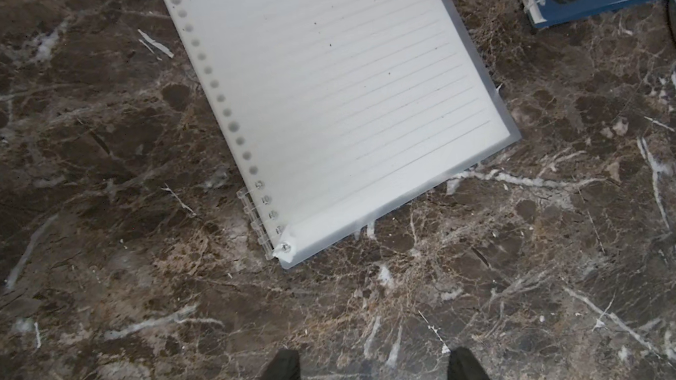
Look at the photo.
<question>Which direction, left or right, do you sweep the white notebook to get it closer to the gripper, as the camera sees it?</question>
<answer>right</answer>
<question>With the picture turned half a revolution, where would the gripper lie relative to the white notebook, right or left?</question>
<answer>left</answer>
